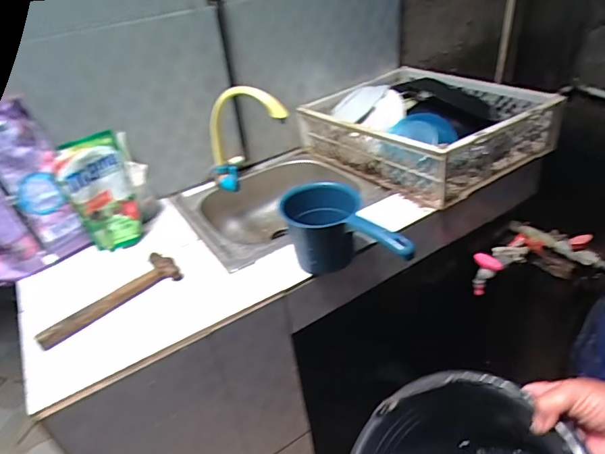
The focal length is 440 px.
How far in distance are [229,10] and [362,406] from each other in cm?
137.6

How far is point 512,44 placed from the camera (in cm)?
150.1

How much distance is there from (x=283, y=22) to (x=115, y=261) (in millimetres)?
577

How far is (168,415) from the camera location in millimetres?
758

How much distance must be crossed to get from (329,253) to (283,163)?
0.518 metres

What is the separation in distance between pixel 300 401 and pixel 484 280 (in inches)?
18.71

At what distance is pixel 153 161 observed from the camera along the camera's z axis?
3.413 feet

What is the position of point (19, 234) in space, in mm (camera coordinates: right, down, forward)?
(-537, 13, 833)

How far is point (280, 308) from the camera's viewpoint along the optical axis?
75.0 cm

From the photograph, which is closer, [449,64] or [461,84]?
[461,84]

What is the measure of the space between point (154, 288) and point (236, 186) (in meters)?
0.327

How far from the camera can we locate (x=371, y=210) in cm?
93.7

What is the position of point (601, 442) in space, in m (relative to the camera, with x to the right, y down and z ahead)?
(0.290, 0.209, 0.426)

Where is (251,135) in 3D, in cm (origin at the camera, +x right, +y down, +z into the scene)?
(-14.1, -25.4, 121.7)

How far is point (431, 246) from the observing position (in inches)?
37.83

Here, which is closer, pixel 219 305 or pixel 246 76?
pixel 219 305

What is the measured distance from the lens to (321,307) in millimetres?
832

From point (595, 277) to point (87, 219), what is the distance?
1.058m

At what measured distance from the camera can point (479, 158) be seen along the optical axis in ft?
2.952

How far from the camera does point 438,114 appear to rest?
93.4 centimetres

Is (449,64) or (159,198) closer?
(159,198)

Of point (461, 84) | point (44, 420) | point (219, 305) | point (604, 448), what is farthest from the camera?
point (461, 84)

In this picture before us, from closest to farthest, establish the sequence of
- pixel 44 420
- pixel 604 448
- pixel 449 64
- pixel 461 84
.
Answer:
pixel 604 448
pixel 44 420
pixel 461 84
pixel 449 64
